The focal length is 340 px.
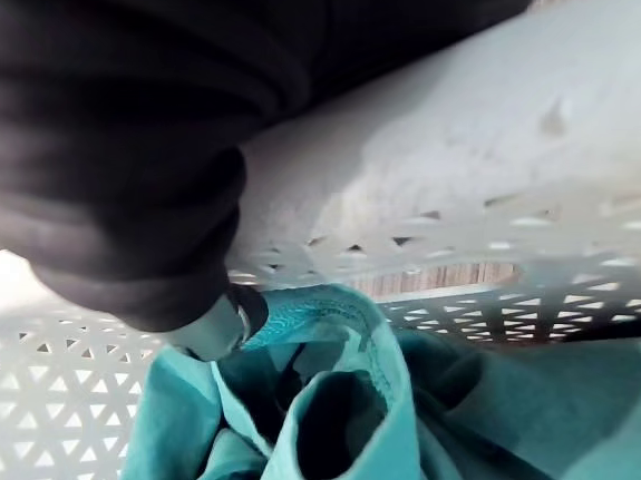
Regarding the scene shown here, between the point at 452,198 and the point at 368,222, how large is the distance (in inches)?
0.67

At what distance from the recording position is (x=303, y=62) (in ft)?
0.165

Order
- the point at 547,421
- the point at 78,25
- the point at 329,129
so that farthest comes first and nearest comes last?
the point at 547,421, the point at 329,129, the point at 78,25

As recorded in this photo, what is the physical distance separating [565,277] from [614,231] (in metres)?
0.030

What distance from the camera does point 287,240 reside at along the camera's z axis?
8.0 centimetres

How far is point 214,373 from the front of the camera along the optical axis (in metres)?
0.137

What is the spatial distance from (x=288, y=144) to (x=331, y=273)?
3.9cm

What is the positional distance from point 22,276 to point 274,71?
0.523ft

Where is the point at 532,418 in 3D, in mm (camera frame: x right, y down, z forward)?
(69, 58, 105)

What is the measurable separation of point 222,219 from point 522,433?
0.113 metres

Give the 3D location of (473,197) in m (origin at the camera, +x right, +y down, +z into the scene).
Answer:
(0.027, -0.007, 0.060)

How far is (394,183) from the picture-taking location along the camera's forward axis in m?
0.064

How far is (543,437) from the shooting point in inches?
4.01

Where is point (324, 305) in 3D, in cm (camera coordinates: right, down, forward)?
(0.1, 2.2, 11.2)

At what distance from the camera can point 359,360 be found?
0.344ft

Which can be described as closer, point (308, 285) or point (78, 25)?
point (78, 25)

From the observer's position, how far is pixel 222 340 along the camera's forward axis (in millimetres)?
98

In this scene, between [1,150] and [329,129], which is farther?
[329,129]

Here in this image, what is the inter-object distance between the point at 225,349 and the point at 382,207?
2.64 inches

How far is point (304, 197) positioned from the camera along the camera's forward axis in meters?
0.072

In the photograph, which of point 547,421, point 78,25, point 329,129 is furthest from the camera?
point 547,421

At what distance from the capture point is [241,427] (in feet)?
0.408

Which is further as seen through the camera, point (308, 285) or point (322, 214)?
point (308, 285)
